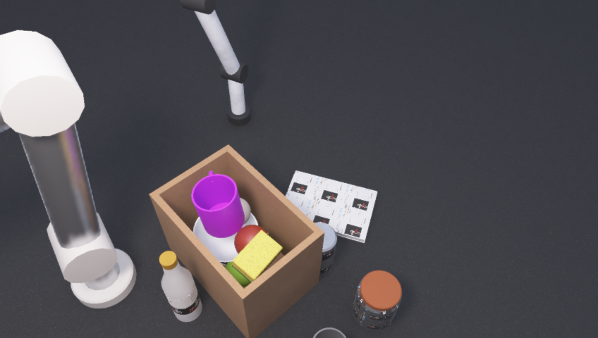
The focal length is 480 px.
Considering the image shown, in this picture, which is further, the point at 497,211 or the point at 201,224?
the point at 497,211

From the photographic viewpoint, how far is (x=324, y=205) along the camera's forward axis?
1206 mm

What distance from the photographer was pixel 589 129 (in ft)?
4.626

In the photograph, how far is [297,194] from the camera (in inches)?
48.21

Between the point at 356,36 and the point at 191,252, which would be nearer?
the point at 191,252

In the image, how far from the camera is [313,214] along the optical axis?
1.189 meters

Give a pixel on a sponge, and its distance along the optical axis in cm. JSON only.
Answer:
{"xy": [257, 256], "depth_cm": 92.2}

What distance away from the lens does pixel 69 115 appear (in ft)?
2.203

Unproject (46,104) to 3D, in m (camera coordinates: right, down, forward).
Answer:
(-0.336, -0.086, 0.640)

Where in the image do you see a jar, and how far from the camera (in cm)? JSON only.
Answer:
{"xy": [376, 300], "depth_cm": 94.4}

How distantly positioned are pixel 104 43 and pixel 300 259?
1.126 meters

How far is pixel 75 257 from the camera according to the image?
34.82 inches

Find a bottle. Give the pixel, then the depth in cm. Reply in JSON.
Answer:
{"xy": [180, 288], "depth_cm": 91.5}

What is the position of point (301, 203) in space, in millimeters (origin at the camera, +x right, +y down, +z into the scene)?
(6, 88, 1207)

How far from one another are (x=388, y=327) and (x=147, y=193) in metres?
0.678

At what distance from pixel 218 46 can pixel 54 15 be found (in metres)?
0.933

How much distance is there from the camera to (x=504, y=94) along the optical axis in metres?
1.495

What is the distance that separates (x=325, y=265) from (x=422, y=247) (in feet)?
0.827

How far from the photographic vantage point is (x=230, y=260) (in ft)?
3.381

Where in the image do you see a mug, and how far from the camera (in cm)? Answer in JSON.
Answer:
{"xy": [215, 198], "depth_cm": 101.9}

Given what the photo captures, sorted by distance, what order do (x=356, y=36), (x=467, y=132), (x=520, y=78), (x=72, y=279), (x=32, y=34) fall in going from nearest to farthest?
(x=32, y=34) → (x=72, y=279) → (x=467, y=132) → (x=520, y=78) → (x=356, y=36)
